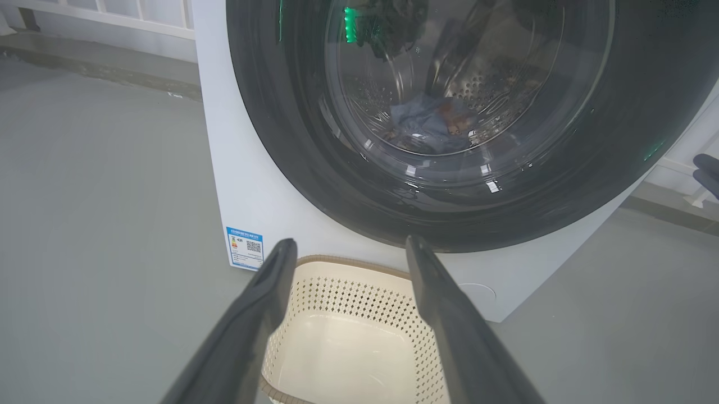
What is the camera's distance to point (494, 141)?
1.153ft

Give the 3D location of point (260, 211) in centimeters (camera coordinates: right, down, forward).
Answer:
(-14.9, 2.6, 41.1)

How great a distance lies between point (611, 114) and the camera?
0.895 feet

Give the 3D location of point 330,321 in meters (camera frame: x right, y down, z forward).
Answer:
(-0.051, 0.216, 0.465)

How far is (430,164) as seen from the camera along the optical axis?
0.376 metres

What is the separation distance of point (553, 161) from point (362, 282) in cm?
31.3

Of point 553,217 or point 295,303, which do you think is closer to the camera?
point 553,217

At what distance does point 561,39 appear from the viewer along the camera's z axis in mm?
274

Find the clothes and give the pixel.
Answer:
(429, 123)

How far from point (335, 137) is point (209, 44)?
17.0 centimetres

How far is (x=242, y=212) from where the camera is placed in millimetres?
414

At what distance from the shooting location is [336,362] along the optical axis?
423 millimetres

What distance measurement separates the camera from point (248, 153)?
1.200 ft

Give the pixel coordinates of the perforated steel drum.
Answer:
[494,90]

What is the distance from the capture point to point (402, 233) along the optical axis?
37.6 centimetres

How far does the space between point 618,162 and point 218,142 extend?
467 mm

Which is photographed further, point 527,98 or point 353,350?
point 353,350

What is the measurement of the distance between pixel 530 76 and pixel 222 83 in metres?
0.354

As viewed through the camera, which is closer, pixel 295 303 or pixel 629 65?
pixel 629 65
